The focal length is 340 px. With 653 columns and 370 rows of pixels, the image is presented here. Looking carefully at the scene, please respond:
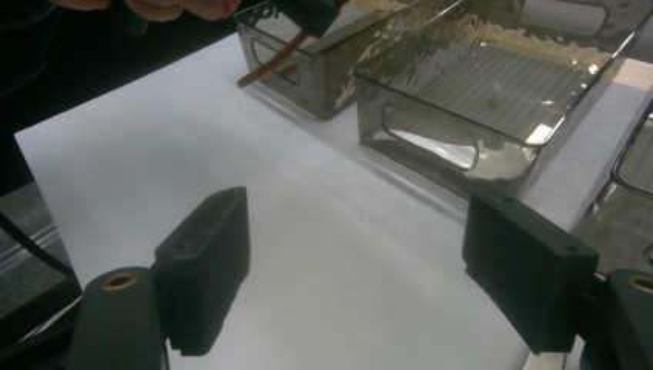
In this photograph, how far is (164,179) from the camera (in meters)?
0.33

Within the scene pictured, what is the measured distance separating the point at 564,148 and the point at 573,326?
0.29 metres

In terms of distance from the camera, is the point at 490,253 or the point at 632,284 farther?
the point at 490,253

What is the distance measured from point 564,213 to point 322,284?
7.54 inches

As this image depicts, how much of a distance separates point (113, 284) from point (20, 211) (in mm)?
1593

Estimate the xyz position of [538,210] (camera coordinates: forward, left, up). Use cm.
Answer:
(25.9, -16.5, -1.9)

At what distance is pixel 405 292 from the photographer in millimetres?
228

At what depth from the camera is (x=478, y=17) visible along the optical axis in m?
0.39

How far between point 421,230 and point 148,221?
0.23 meters

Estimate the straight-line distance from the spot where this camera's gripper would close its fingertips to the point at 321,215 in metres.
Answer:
0.17

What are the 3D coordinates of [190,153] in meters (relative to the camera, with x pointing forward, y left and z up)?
(0.351, 0.143, 0.034)

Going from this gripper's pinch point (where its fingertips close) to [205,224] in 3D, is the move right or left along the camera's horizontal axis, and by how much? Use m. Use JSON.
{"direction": "left", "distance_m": 0.036}

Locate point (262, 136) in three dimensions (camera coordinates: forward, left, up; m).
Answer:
(0.356, 0.067, 0.052)

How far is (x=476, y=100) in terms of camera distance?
1.152ft

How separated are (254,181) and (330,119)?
4.29 inches

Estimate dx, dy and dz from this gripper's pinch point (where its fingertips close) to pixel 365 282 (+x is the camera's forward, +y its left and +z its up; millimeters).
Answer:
(123, -19, -62)

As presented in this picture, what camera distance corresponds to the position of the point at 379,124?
0.949 ft

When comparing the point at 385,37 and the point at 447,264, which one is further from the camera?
the point at 385,37

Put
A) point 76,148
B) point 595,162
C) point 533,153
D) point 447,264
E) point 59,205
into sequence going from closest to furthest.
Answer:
point 533,153, point 447,264, point 595,162, point 59,205, point 76,148

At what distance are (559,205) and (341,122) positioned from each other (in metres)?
0.21

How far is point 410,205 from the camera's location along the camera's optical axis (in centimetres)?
27.5

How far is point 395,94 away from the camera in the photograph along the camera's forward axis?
25.3 cm

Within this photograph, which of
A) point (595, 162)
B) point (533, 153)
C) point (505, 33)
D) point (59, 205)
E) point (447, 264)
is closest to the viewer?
point (533, 153)

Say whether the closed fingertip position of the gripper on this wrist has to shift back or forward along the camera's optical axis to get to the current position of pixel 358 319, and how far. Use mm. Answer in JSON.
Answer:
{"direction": "forward", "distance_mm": 108}

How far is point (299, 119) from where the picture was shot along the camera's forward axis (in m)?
0.37

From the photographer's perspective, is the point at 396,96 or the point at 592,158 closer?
the point at 396,96

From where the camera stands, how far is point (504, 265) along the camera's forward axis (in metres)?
0.08
